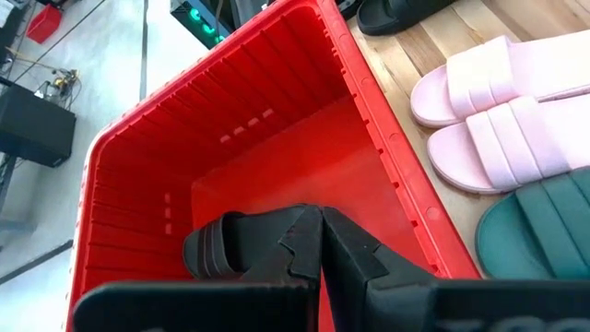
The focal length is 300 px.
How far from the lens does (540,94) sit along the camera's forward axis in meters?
0.346

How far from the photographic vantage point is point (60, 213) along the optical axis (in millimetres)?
2677

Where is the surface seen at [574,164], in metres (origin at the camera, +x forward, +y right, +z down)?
(0.302, 0.284, -0.004)

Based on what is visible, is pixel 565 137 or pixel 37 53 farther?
pixel 37 53

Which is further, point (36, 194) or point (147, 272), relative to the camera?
point (36, 194)

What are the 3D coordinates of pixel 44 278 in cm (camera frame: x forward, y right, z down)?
(242.6, -207.4, 89.6)

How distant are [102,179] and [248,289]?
521 mm

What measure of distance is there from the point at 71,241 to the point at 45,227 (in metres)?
0.540

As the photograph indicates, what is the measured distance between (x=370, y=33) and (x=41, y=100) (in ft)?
12.473

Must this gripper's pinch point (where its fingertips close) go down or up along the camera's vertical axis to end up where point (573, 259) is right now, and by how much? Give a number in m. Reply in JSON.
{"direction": "down", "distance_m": 0.063}

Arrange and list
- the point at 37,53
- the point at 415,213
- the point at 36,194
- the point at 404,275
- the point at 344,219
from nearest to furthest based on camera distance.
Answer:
1. the point at 404,275
2. the point at 344,219
3. the point at 415,213
4. the point at 36,194
5. the point at 37,53

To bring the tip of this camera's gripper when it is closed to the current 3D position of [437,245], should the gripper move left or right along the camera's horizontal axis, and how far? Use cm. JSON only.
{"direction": "right", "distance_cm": 8.0}

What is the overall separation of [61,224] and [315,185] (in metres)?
3.025

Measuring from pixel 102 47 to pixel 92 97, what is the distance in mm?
829

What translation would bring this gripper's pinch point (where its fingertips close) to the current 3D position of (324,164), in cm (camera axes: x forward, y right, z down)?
(38.1, 3.5, -2.6)

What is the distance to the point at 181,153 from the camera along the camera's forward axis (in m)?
0.545

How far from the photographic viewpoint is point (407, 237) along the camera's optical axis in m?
0.390

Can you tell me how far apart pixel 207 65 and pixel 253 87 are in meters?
0.075

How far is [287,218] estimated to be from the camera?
0.457 m

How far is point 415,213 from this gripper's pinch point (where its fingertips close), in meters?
0.123

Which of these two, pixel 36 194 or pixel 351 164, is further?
pixel 36 194

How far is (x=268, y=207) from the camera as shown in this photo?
20.25 inches

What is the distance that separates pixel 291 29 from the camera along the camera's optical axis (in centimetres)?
38.5

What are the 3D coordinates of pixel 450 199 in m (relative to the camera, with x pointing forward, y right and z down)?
(0.380, 0.196, 0.039)

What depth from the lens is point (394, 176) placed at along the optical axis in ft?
0.745

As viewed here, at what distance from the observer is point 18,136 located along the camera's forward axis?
2685mm

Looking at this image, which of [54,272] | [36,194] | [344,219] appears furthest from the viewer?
[36,194]
